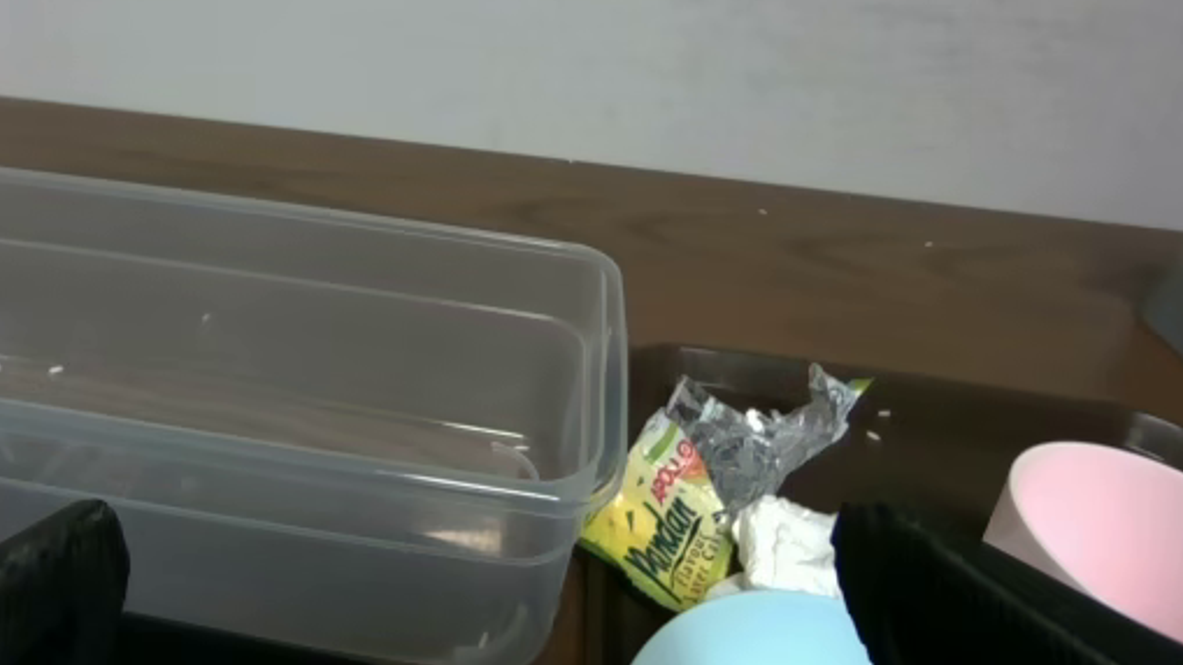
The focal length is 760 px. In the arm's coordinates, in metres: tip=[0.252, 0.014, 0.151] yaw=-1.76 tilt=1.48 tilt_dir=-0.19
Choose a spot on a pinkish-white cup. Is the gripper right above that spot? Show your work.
Pinkish-white cup: at (1107, 517)
Going straight down, the gripper lands: below the image
Offset right in the image ≈ 0.201 m
Offset up in the image ≈ 0.094 m
Image right, in the arm's axes = (cos(yaw), sin(yaw)) = (cos(-1.76), sin(-1.76)) = (-0.188, -0.982)
Image up, in the arm's axes = (-sin(yaw), cos(yaw)) = (0.982, -0.188)
Move = offset right × image right + offset up × image up = 0.201 × (-0.188, -0.982) + 0.094 × (0.982, -0.188) = (0.055, -0.215) m
Target = tip + move = (0.252, 0.014) + (0.055, -0.215) = (0.307, -0.201) m
Length of the move = √(0.055² + (-0.215)²) = 0.222 m
Lined up (within 0.02 m)? 0.222 ≥ 0.02, so no
